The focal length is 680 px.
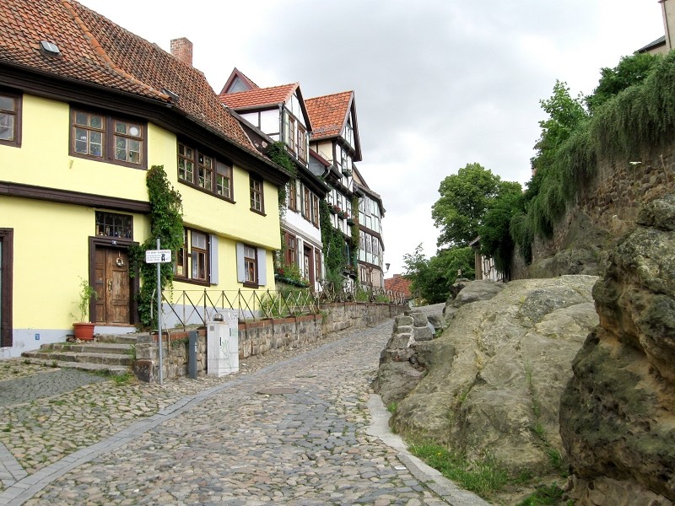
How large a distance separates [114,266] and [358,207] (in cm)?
3052

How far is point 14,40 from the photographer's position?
1659 centimetres

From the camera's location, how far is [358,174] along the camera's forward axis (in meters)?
51.6

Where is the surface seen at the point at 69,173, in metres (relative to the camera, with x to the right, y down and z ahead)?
(-6.41, -1.91, 16.33)

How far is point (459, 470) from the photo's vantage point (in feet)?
22.5

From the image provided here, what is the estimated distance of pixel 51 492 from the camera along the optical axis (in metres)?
7.01

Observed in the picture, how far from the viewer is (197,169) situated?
66.7 feet

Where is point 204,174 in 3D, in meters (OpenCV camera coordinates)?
(-4.05, -2.41, 20.81)

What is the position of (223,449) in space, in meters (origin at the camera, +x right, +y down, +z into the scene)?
(-1.43, 2.46, 8.54)

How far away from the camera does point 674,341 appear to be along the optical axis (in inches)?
164

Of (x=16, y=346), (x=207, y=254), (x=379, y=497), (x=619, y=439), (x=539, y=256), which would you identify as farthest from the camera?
(x=539, y=256)

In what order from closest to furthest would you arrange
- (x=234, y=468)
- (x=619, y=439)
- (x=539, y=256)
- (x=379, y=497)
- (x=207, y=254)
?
(x=619, y=439) → (x=379, y=497) → (x=234, y=468) → (x=207, y=254) → (x=539, y=256)

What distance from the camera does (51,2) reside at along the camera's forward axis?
19.7 meters

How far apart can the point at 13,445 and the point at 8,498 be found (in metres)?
2.03

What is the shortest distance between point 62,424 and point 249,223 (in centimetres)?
1371

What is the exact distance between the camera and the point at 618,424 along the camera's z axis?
4.67 metres

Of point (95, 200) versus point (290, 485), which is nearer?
point (290, 485)

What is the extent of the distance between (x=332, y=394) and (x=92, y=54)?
1216cm

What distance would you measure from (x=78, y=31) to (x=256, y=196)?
26.1 ft

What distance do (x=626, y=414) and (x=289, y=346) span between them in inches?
653

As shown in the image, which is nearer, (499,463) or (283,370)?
(499,463)

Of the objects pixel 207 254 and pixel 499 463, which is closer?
pixel 499 463

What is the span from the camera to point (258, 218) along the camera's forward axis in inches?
938
